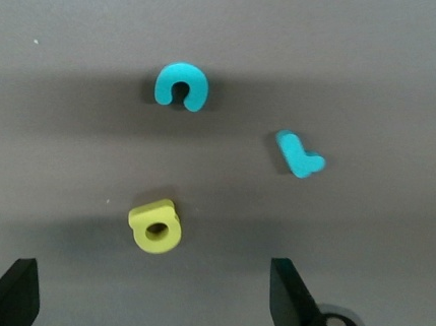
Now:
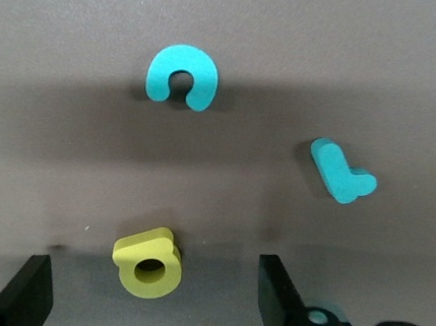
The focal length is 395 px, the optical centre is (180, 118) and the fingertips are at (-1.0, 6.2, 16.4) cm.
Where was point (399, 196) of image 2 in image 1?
[343, 172]
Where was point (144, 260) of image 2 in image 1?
[153, 223]
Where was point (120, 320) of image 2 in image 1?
[133, 271]
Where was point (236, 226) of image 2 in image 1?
[221, 197]
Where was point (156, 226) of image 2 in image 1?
[161, 198]
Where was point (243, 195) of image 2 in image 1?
[226, 173]
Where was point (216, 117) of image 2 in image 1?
[206, 114]
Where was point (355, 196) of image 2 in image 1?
[309, 172]
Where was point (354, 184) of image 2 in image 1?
[308, 163]
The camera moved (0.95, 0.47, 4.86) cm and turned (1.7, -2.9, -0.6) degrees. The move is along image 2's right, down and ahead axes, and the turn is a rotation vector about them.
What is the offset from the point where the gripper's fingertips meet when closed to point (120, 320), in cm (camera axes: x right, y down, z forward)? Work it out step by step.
Match in image 1: (133, 271)
Lens distortion: small
Without the rotation = (133, 271) rotated by (-1.7, 2.9, 0.6) degrees = (151, 283)
Disparity in y = 283 - 320 = -37 px
Pixels from centre = 283 - 118 = 165 px
Depth = (focal length × move down - pixels from centre × move ahead) / disparity = (395 × 0.47 - 165 × 4.86) / (-37) = (185.65 - 801.9) / (-37) = -616.25 / (-37) = 16.7 cm
Right of the camera = (x - centre x) × depth / focal length = (120 - 180) × 16.7 / 395 = -2.5 cm
Down from the camera = (y - centre y) × depth / focal length = (320 - 118) × 16.7 / 395 = 8.5 cm
From the fingertips = (right, down, depth) - fingertips = (-2.5, 8.5, 16.7) - (-1.0, 6.2, 16.4) = (-1.5, 2.3, 0.3) cm
Would the fingertips close on that exact spot? no
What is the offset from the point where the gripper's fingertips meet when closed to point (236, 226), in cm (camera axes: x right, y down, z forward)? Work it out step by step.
Match in image 1: (221, 197)
Lens distortion: small
Without the rotation = (221, 197) rotated by (-1.7, 2.9, 0.6) degrees = (241, 210)
Disparity in y = 210 - 226 = -16 px
Pixels from centre = 210 - 118 = 92 px
Depth = (focal length × move down - pixels from centre × move ahead) / disparity = (395 × 0.47 - 92 × 4.86) / (-16) = (185.65 - 447.12) / (-16) = -261.47 / (-16) = 16.3 cm
Right of the camera = (x - centre x) × depth / focal length = (236 - 180) × 16.3 / 395 = 2.3 cm
Down from the camera = (y - centre y) × depth / focal length = (226 - 118) × 16.3 / 395 = 4.5 cm
From the fingertips = (right, down, depth) - fingertips = (2.3, 4.5, 16.3) - (-1.0, 6.2, 16.4) = (3.3, -1.7, -0.1) cm
Would the fingertips close on that exact spot? maybe
